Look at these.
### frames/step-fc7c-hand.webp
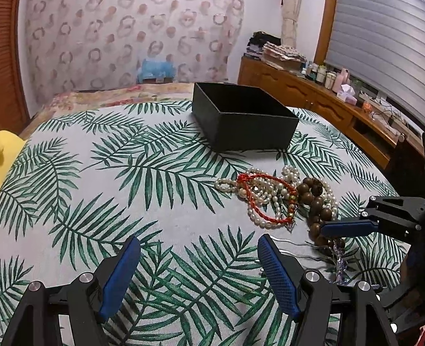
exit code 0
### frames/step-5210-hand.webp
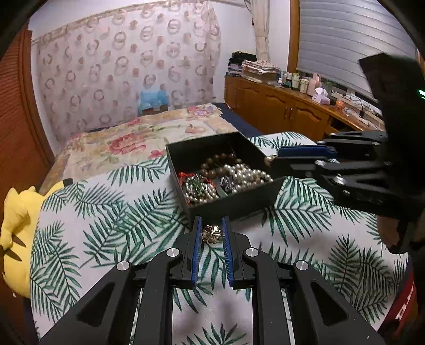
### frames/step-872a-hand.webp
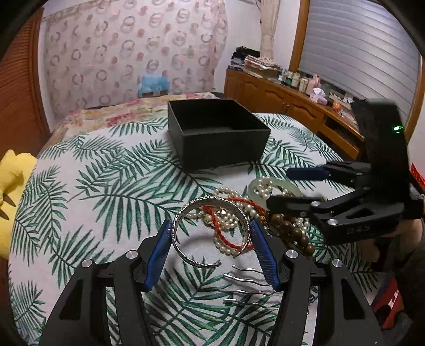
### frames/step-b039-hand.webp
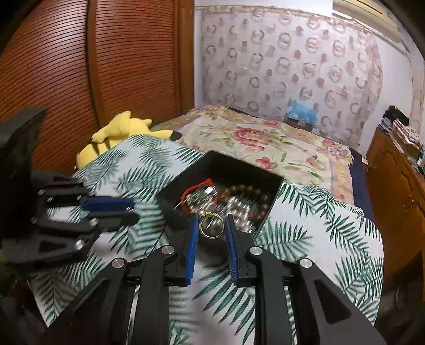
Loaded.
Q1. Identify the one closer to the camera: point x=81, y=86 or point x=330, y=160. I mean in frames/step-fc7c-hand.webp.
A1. point x=330, y=160

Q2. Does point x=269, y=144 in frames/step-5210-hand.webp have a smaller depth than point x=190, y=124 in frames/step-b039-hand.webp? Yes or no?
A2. yes

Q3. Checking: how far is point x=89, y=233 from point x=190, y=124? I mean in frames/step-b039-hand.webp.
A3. 108.5 cm

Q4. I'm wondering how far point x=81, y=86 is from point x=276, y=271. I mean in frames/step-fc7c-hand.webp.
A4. 224.7 cm

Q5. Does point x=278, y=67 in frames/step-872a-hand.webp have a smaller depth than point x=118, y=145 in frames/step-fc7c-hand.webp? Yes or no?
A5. no

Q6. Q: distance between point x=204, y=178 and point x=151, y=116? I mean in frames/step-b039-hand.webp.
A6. 104.8 cm

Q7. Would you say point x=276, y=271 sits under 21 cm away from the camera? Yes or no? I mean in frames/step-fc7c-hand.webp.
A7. yes

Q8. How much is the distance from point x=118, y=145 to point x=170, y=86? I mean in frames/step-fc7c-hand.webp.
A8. 125.5 cm

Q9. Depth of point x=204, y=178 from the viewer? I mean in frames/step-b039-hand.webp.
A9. 28.1 cm

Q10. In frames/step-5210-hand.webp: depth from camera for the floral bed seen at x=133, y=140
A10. 94.8 cm

